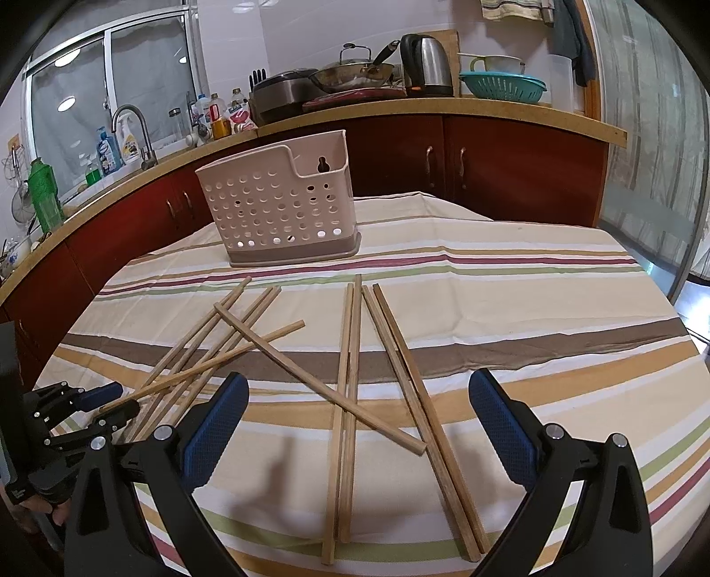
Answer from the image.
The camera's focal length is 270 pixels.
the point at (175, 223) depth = 0.72 m
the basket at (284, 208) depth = 0.29 m
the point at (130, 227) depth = 0.60 m
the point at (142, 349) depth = 0.25 m
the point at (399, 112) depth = 0.53 m
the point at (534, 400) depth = 0.15 m
